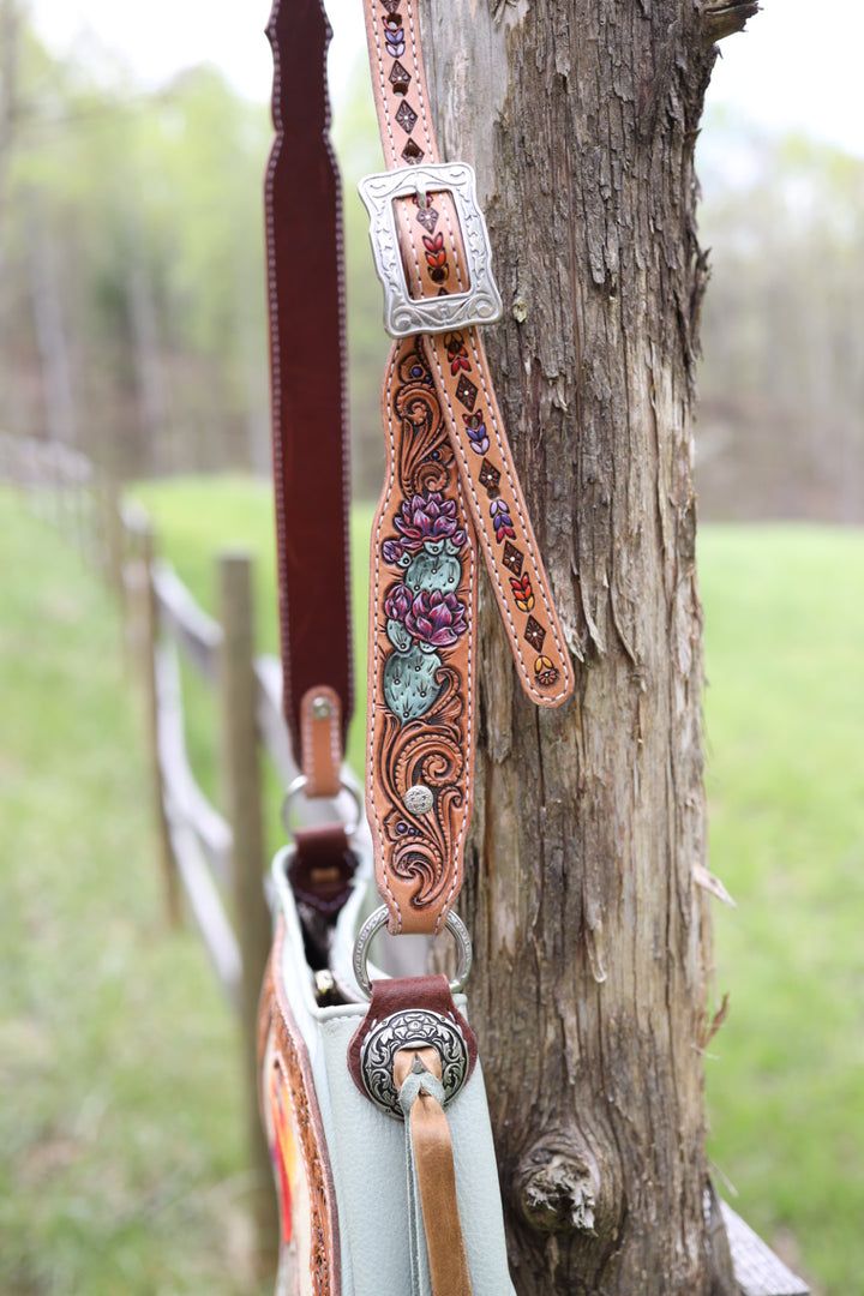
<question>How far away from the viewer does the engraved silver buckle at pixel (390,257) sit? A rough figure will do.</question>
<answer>I'd say 59 centimeters.</answer>
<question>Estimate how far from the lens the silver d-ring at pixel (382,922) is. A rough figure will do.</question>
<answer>Somewhere near 61 centimeters.</answer>
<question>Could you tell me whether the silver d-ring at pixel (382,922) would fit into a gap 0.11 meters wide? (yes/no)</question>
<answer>yes</answer>
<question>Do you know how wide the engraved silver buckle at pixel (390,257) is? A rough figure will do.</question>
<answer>About 4 centimeters.</answer>
